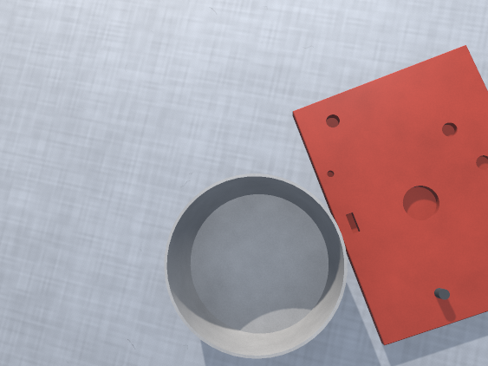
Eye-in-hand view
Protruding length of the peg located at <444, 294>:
0.009 m
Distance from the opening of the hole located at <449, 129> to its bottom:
0.005 m
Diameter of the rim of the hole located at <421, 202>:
0.025 m
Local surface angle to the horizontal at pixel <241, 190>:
83 degrees
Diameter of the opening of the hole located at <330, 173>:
0.005 m
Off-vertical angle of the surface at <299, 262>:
90 degrees
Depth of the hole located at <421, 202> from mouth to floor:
0.006 m
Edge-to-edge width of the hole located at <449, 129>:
0.011 m
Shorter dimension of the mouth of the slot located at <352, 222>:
0.005 m
